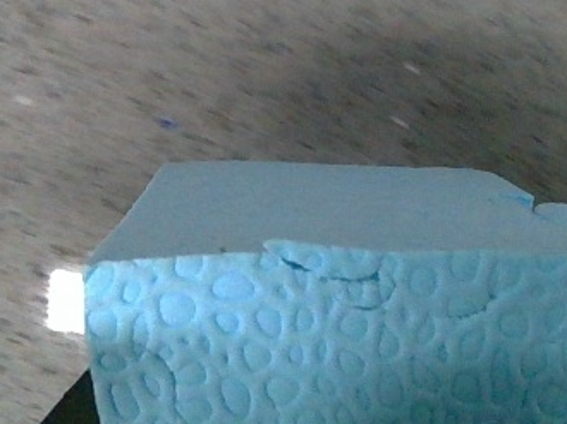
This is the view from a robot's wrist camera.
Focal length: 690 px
From this vantage point, how far off is point column 162, row 308? Answer in mm. Tell me briefly.
Approximately 65 mm.

How far back from the lens is point column 454, row 24? Answer in mm. Answer in a sentence.
I'd estimate 163 mm.

Tell me if point column 119, row 412 is farther away than point column 469, row 133. Return a boolean.
False

